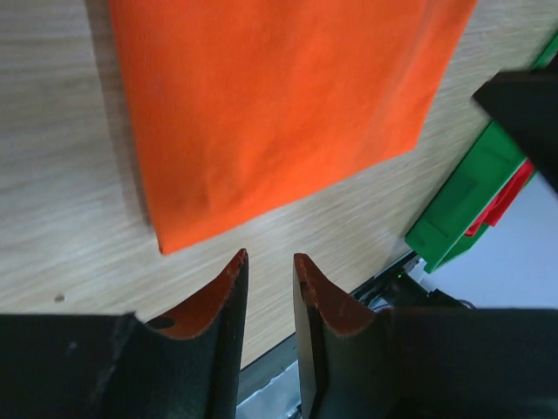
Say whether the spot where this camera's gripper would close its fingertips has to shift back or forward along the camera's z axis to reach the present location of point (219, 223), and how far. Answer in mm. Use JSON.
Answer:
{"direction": "forward", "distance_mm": 26}

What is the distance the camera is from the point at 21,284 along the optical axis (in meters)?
0.144

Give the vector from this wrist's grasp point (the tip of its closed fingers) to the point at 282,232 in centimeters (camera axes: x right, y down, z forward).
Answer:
(0.5, -0.2, 11.6)

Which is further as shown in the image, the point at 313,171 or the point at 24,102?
the point at 313,171

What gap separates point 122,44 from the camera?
105mm

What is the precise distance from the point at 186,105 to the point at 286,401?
74.8cm

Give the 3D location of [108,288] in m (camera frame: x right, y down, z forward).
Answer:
(-0.091, 0.041, 0.180)

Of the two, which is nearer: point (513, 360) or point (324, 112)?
point (513, 360)

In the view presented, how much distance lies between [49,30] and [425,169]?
377 mm

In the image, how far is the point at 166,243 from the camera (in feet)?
0.532

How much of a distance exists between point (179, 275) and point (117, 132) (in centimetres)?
10.9

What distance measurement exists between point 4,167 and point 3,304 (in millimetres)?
68

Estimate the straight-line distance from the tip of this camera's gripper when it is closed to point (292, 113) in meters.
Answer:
0.068

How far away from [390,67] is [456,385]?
0.191m

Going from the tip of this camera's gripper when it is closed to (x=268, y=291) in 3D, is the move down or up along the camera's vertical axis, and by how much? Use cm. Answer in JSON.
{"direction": "down", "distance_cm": 5.7}

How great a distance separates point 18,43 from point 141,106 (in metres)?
0.036

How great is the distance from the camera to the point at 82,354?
3.1 centimetres

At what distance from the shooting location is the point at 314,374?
0.218 ft

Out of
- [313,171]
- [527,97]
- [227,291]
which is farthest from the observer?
[313,171]

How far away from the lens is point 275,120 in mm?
161

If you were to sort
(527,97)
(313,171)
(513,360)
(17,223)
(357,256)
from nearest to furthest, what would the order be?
(513,360) → (17,223) → (527,97) → (313,171) → (357,256)

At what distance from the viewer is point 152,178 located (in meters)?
0.138

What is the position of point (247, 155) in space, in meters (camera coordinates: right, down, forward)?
(-0.015, -0.026, 0.161)

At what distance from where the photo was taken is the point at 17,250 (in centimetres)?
13.4

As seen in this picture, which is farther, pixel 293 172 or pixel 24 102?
pixel 293 172

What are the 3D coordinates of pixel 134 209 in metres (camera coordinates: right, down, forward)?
(-0.068, -0.001, 0.159)

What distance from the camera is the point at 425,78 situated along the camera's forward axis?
0.228 metres
